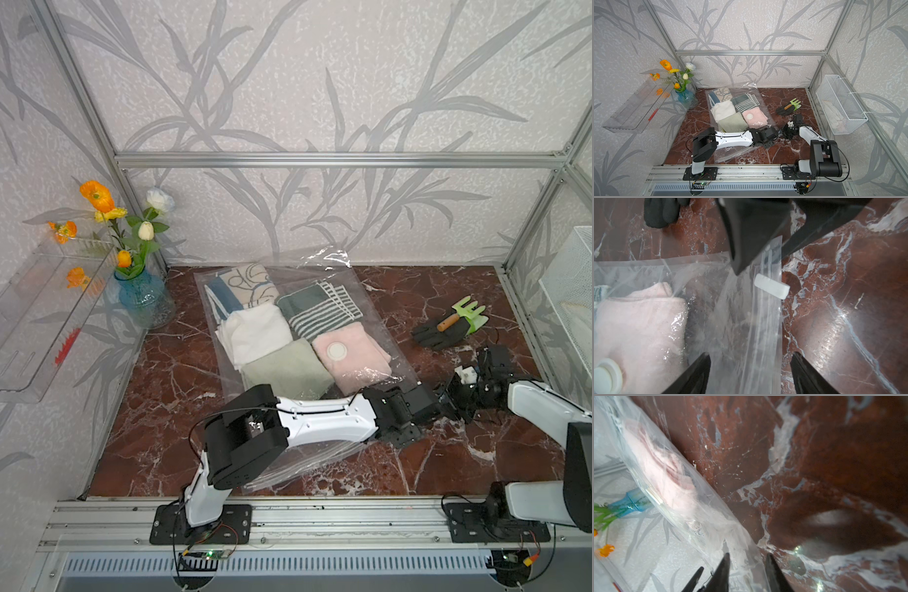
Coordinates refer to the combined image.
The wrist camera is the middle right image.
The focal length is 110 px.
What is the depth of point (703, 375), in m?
0.083
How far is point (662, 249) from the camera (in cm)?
20.7
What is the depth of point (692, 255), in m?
0.186
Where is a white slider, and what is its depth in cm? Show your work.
Pixel: (771, 289)
Endpoints: (755, 277), (788, 294)
Span in pixels = √((788 - 755)² + (294 - 277)²) = 37 px
True span ≈ 4.8 cm
Depth = focal length × true span / span in pixels = 110 × 4.8 / 37 = 14.3 cm
